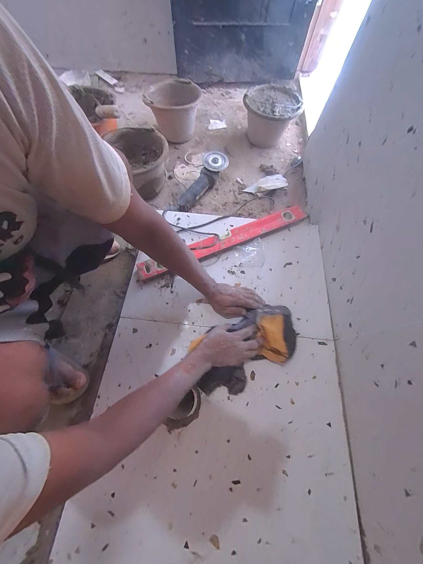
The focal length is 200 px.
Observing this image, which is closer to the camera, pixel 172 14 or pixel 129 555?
pixel 129 555

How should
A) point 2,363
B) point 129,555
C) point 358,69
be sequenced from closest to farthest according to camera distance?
point 2,363, point 129,555, point 358,69

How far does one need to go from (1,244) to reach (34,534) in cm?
57.7

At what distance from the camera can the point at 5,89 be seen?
145 mm

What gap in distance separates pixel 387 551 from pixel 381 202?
646mm

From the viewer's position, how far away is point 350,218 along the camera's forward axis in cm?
52.4

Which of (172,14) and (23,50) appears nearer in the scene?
(23,50)

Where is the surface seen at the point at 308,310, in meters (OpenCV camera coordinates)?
(0.284, 0.082, 0.574)

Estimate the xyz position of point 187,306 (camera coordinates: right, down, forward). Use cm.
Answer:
(-6.9, 7.1, 57.3)

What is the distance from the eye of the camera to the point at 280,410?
47.7 centimetres

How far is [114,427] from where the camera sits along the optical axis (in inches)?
10.84

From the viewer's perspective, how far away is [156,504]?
405 millimetres

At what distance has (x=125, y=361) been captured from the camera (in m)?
0.51

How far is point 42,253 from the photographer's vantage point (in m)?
0.37

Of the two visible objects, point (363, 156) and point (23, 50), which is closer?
point (23, 50)

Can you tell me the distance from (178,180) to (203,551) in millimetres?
1103

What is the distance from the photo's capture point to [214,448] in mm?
445

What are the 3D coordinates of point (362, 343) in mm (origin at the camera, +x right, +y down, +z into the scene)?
(341, 140, 445)

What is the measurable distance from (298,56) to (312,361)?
1621 mm

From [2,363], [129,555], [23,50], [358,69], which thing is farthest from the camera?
[358,69]

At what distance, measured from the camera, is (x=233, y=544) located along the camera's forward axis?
15.21 inches

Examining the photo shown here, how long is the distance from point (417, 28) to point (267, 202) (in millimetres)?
493

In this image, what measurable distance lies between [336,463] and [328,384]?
15.8 centimetres
